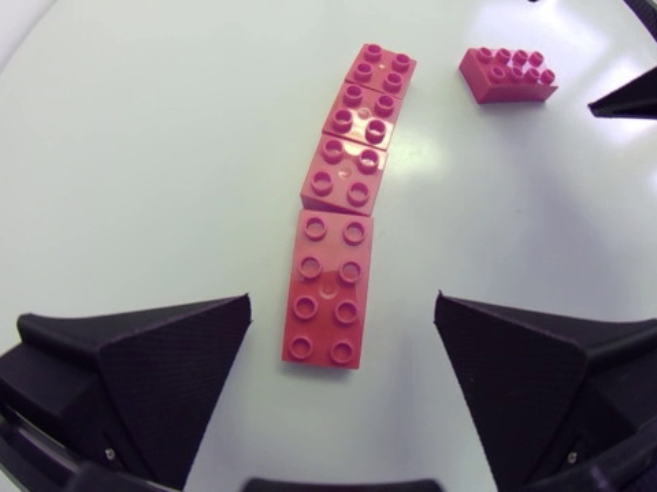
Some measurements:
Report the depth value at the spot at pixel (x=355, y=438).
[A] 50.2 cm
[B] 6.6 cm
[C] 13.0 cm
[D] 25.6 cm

[C]

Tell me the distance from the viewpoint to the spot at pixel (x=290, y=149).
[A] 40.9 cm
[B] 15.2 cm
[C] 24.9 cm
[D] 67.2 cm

[B]

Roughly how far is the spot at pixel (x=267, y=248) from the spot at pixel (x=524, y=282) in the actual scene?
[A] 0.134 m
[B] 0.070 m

[A]

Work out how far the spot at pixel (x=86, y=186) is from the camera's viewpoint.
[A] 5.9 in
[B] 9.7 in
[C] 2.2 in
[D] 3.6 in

[A]

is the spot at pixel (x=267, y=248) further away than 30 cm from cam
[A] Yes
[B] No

[B]

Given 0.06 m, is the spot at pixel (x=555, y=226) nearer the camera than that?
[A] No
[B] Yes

[A]

